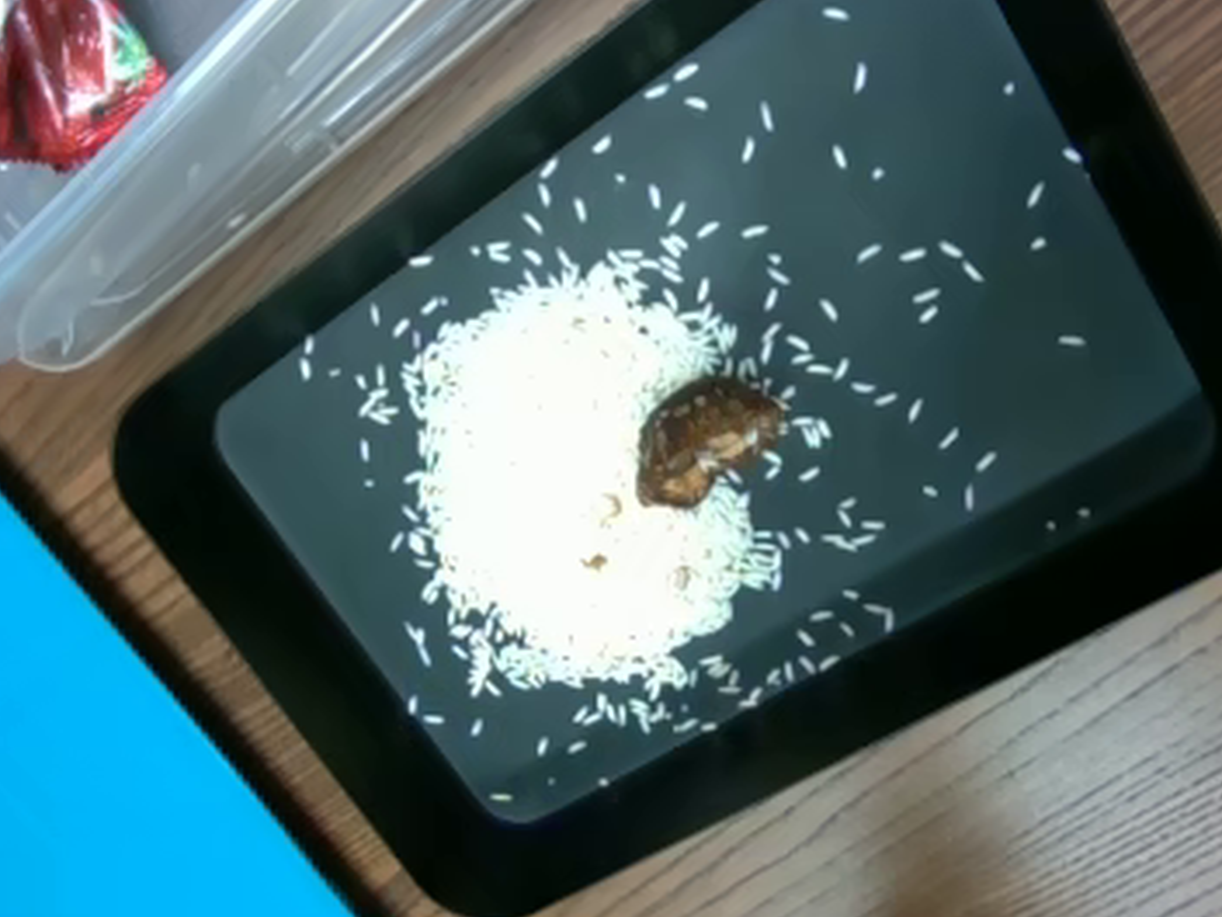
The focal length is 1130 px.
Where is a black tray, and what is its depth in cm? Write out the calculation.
Pixel: (1154, 470)
Endpoints: (235, 641), (1176, 155)
Apparent size = sqrt((1176 - 235)^2 + (641 - 155)^2) = 1059 px
Real size ≈ 28.1 cm
Distance = focal length * real size / apparent size = 1130 * 28.1 / 1059 = 30.0 cm
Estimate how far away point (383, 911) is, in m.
0.395
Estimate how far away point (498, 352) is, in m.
0.321
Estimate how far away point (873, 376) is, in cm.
30.8
